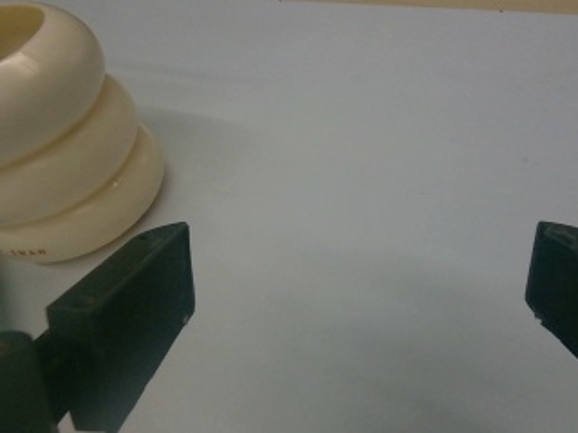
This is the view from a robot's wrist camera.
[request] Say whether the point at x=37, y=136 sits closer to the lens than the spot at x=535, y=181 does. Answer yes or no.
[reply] yes
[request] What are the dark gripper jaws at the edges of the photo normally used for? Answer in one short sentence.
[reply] They are used for grasping and holding objects.
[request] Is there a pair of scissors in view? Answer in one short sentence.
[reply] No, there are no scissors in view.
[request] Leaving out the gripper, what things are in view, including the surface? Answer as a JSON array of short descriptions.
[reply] ["shiny cream-coloured object with stacked rounded rings and a hole in the top", "flat white surface"]
